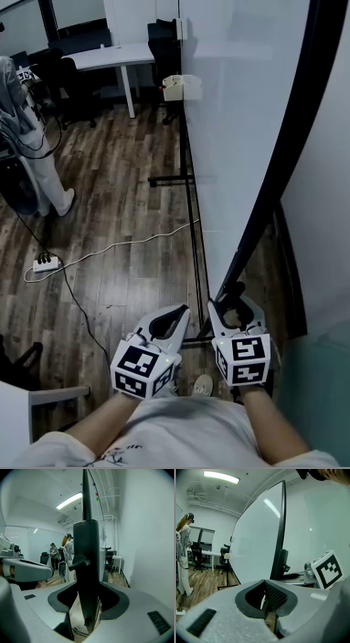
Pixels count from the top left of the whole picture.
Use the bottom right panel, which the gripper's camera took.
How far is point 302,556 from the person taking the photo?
25.31 inches

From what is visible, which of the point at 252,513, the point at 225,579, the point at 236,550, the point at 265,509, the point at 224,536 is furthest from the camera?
the point at 224,536

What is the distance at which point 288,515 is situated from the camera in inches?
33.49

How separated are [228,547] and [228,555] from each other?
756mm

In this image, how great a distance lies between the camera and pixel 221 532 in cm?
208.3

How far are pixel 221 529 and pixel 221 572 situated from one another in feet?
6.917

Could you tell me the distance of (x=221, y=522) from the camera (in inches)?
76.97

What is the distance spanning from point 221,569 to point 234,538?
2.197 metres

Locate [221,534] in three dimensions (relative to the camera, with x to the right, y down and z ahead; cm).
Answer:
(-210.1, -111.4, 211.3)

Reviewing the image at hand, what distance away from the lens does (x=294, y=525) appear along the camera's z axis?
0.761 m

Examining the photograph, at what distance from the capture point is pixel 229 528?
90.74 inches

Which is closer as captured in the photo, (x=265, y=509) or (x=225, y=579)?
(x=265, y=509)

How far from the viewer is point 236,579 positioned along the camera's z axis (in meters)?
1.698

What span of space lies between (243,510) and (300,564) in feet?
11.692

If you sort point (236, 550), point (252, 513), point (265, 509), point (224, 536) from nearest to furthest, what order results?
point (265, 509) → point (252, 513) → point (236, 550) → point (224, 536)

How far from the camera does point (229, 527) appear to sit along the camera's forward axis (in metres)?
2.278

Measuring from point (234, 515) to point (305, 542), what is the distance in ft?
11.084

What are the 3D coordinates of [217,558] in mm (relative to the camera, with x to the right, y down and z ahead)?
(-2278, 134, 2104)

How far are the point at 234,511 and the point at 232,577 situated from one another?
320.5 cm

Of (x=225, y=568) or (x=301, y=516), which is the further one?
(x=225, y=568)

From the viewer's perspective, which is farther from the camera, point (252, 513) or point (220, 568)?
point (220, 568)

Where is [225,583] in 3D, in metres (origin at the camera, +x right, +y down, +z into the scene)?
(-1.192, 0.879, 1.310)

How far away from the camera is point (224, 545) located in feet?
4.957
